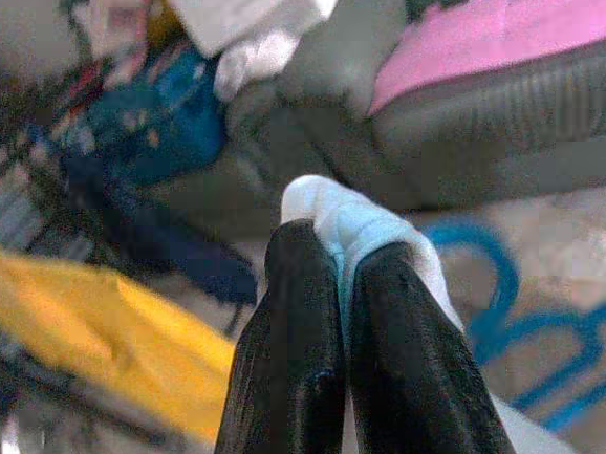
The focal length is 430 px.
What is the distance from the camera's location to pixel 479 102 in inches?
33.11

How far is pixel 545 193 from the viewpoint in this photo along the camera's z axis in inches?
39.81

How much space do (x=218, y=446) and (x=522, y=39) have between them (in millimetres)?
940

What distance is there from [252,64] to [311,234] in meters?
1.03

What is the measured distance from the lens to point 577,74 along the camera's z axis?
754mm

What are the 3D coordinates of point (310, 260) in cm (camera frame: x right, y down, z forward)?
(0.1, 0.6, 7.5)

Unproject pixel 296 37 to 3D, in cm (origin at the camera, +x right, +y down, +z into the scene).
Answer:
(-1.8, -50.4, 112.0)

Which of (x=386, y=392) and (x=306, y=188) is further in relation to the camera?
(x=306, y=188)

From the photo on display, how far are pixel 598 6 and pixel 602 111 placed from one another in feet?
0.61

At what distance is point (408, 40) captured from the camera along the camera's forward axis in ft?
3.48

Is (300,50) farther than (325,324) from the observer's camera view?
Yes

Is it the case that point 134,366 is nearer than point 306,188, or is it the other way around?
point 306,188

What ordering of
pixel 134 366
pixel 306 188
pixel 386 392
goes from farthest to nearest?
1. pixel 134 366
2. pixel 306 188
3. pixel 386 392

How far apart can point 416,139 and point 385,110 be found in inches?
3.78

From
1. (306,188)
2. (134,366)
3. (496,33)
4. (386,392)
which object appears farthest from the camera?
(496,33)

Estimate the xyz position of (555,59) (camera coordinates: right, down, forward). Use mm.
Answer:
(455, -303, 754)

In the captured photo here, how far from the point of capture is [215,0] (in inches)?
41.91

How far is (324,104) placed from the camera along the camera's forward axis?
0.98 m

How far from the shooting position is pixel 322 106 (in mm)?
986

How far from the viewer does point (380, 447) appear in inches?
2.51

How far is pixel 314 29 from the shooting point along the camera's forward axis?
42.97 inches

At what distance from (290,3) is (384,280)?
44.30 inches

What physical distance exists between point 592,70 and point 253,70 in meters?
0.70
